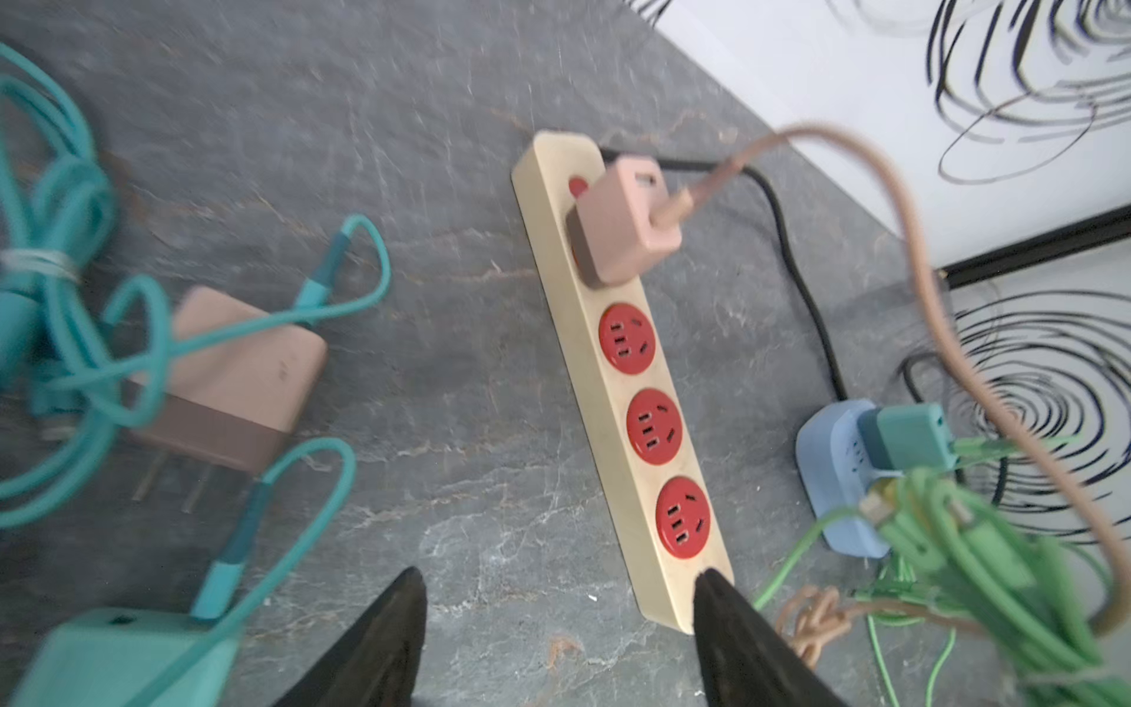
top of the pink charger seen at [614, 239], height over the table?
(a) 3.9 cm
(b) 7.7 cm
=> b
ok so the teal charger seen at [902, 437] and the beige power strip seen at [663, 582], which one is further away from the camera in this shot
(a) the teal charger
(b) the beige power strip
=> a
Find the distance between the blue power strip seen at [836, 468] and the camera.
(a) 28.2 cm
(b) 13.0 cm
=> a
